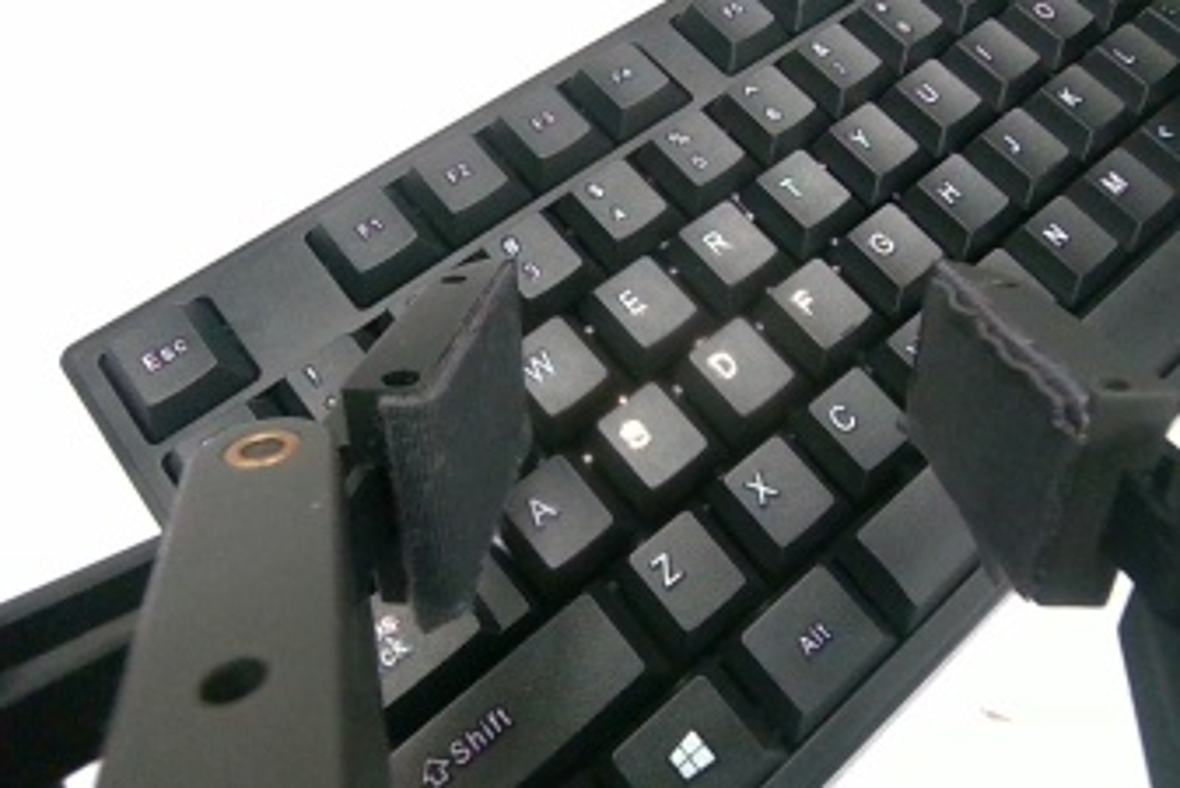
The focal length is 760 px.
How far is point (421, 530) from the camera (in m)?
0.073
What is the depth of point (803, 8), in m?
0.157
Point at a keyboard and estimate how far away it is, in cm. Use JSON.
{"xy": [831, 127], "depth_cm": 14.5}
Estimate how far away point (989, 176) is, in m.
0.148
